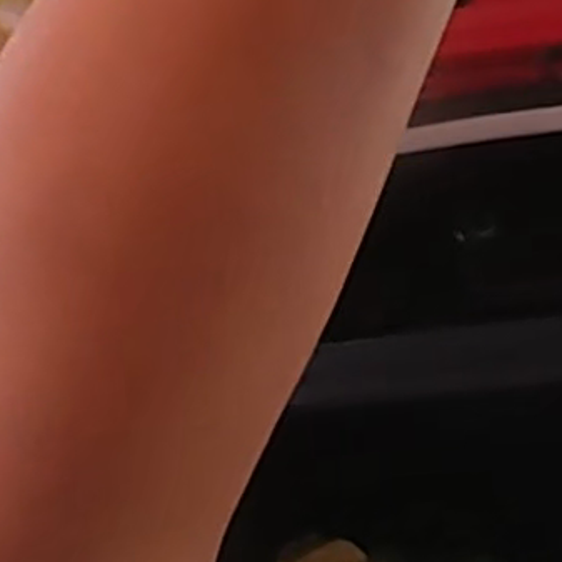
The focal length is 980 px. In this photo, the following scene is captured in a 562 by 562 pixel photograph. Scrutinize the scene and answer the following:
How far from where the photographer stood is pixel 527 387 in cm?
181.3

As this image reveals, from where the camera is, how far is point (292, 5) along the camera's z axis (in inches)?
7.72

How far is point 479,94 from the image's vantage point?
115.8cm

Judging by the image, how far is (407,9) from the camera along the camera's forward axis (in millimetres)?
209

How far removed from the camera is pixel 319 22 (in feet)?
0.649

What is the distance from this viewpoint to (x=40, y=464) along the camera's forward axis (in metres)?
0.186

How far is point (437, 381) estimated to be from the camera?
5.966 ft

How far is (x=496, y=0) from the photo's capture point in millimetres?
1063

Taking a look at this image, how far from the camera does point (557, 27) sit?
1.076 m
